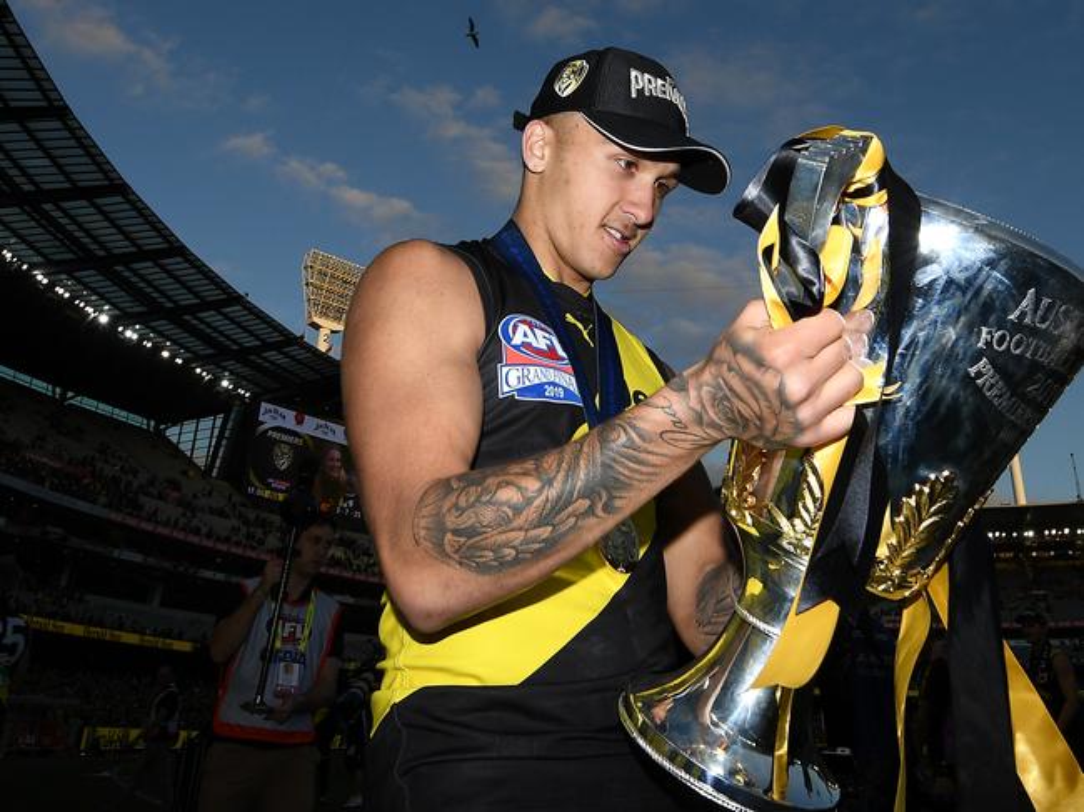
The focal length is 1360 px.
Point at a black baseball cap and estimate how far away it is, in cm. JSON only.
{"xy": [631, 110], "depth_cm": 112.6}
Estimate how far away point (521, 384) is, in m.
1.01
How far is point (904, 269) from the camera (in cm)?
82.7
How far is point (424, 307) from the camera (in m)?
0.98
